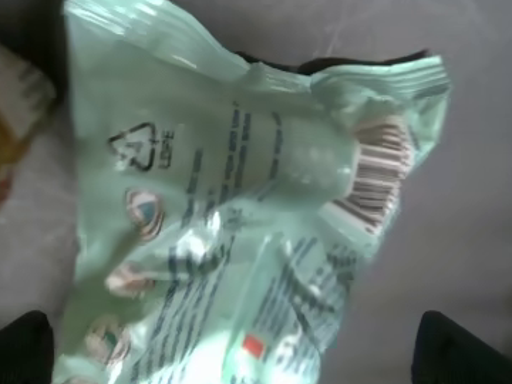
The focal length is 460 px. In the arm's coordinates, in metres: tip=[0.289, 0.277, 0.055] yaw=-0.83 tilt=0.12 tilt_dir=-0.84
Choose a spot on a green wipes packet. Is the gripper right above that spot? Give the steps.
Green wipes packet: pixel (246, 158)
Going straight down, the gripper lands at: (216, 304)
Gap right in the picture ≈ 0.007 m
Gap up in the picture ≈ 0.034 m
Picture right, in the arm's axes = (cos(yaw), sin(yaw)) = (cos(-0.83), sin(-0.83)) = (0.675, -0.738)
Picture up, in the arm's axes = (-sin(yaw), cos(yaw)) = (0.738, 0.675)
Move = gap right × picture right + gap up × picture up = 0.007 × (0.675, -0.738) + 0.034 × (0.738, 0.675) = (0.030, 0.018) m
New position = tip + move = (0.289, 0.277) + (0.030, 0.018) = (0.319, 0.295) m
Length of the move = √(0.030² + 0.018²) = 0.035 m
Lined up (within 0.02 m)? 0.035 ≥ 0.02, so no
